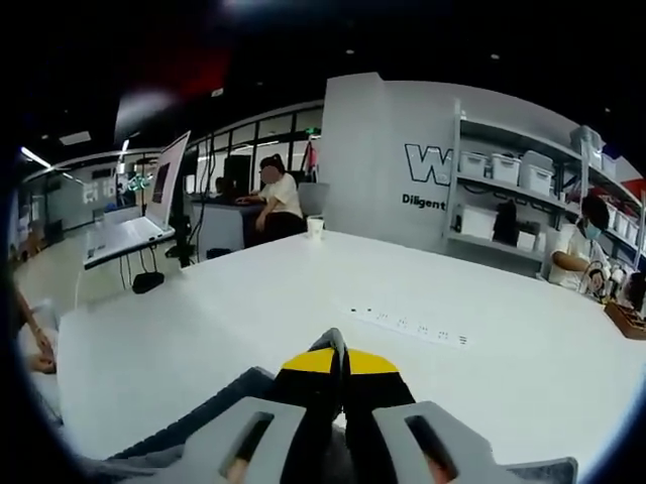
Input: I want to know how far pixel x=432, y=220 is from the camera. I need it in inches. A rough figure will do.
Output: around 91 in
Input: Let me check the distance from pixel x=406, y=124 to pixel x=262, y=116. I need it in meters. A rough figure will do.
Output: around 3.03 m
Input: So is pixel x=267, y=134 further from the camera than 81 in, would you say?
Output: yep
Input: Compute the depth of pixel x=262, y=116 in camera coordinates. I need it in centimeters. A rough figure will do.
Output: around 357 cm
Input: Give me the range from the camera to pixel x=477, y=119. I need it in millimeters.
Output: around 1326 mm
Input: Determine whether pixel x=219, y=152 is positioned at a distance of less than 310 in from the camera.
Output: yep
